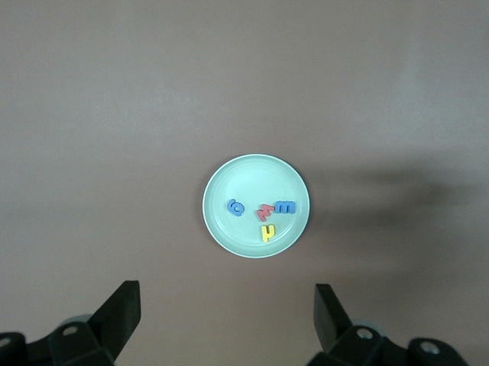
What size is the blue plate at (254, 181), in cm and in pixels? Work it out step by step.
True size ≈ 19.9 cm
Opposite edges: (202, 206), (309, 206)
Apparent size = 309 - 202 = 107 px
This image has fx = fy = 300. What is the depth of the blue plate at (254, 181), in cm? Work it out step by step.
Distance = focal length × true size / apparent size = 300 × 19.9 / 107 = 55.8 cm
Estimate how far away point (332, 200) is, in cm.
57.7
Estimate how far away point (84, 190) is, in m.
0.573
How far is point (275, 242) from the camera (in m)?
0.577
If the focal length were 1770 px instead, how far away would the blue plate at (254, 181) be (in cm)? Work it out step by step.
Distance = focal length × true size / apparent size = 1770 × 19.9 / 107 = 329.2 cm
